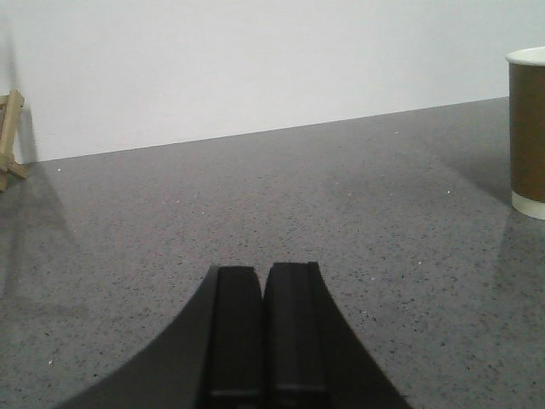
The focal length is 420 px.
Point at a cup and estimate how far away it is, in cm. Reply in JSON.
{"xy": [526, 63], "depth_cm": 32.1}
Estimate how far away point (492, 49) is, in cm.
71.5
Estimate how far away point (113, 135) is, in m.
0.72
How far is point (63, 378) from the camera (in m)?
0.26
